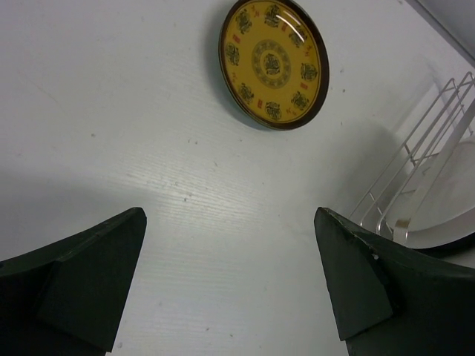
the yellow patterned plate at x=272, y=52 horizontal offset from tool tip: Right 0.043 m.
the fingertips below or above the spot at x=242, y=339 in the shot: Above.
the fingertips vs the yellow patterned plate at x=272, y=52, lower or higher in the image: Lower.
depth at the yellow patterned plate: 0.322 m.
